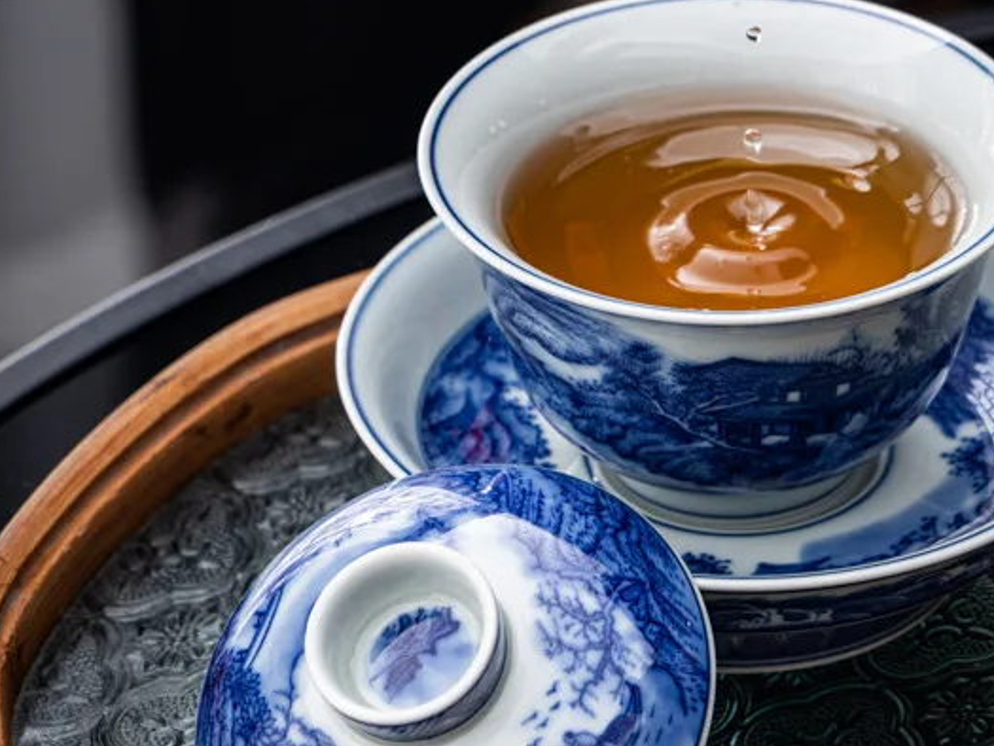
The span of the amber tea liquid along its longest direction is 7.6 centimetres.
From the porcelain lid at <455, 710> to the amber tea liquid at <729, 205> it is 11.8 centimetres.
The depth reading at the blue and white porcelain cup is 57.1 centimetres.
